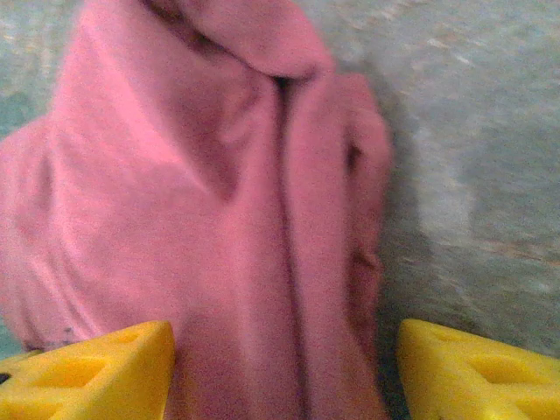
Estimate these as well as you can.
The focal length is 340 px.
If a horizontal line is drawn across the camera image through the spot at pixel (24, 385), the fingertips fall above it.
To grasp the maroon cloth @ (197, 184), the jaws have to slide left.
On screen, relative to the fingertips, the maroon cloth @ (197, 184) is higher.
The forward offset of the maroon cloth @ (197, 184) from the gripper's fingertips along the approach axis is 2.4 centimeters.
